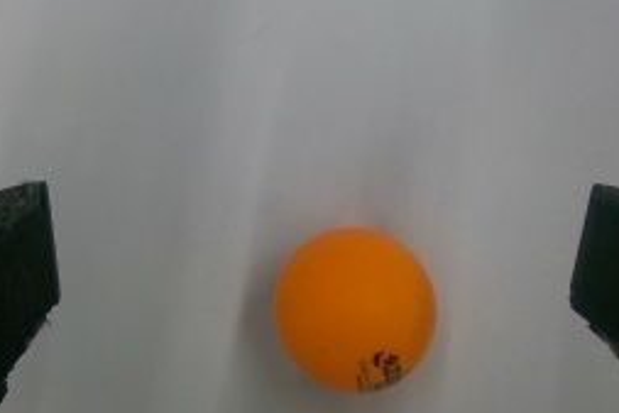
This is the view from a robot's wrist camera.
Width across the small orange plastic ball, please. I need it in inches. 1.5 inches.
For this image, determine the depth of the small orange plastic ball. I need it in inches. 4.7 inches.
